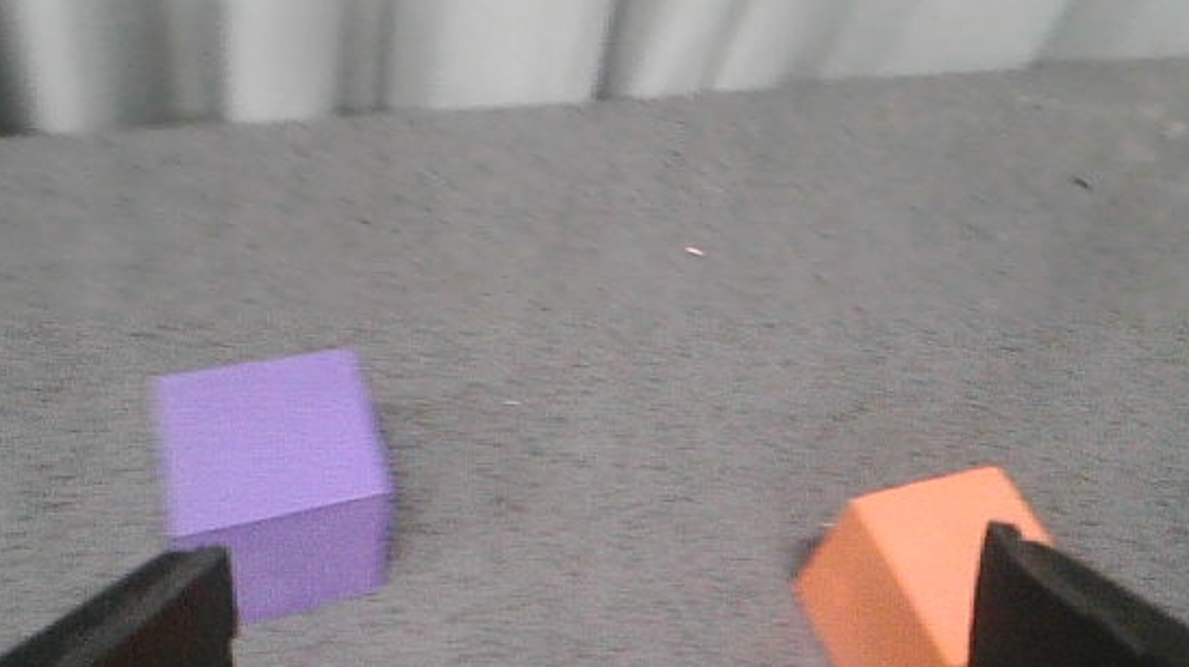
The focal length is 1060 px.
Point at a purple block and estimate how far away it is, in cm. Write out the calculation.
Position in the image: (277, 470)
Edge pixels: (257, 364), (296, 610)
Span in the image = √((296 - 257)² + (610 - 364)²) = 249 px
True span ≈ 8.1 cm
Distance from the camera = focal length × true span / span in the image = 1060 × 8.1 / 249 = 34.5 cm
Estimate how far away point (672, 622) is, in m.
0.374
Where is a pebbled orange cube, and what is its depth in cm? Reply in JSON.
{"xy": [885, 587], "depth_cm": 33.9}
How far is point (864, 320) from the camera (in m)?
0.496
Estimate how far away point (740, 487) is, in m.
0.419
